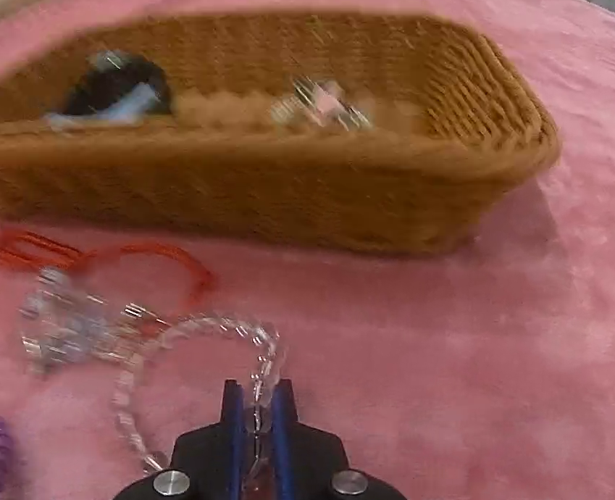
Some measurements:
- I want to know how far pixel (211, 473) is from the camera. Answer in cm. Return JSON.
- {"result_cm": 7.9}
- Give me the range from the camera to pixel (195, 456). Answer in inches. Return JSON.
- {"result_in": 3.3}
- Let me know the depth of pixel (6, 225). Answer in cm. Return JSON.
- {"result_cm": 19.3}
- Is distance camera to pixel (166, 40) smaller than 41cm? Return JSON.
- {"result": true}
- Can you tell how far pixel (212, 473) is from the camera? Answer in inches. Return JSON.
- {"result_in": 3.1}
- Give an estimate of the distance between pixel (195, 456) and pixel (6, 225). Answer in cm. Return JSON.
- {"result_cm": 18.0}
